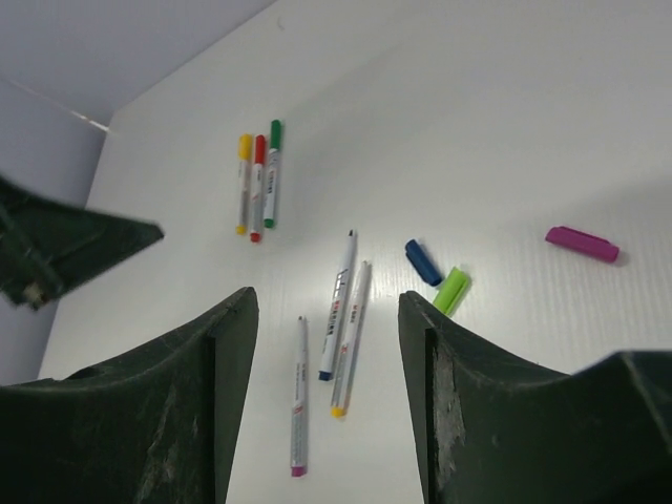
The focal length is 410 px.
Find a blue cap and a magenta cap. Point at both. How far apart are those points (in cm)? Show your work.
Blue cap: at (427, 272), depth ≈ 31.8 cm
Magenta cap: at (565, 236), depth ≈ 27.0 cm
Difference in the image plane ≈ 8.5 cm
Depth difference = 31.8 - 27.0 = 4.8 cm
Straight-line distance = √(difference in the image plane² + depth difference²) = √(8.5² + 4.8²) = 9.8 cm
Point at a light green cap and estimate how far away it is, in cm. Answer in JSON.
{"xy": [454, 288], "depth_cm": 30.2}
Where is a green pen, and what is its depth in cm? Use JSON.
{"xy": [276, 126], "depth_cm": 49.5}
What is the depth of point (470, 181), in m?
0.331
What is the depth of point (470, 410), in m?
0.066
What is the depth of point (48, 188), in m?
0.781
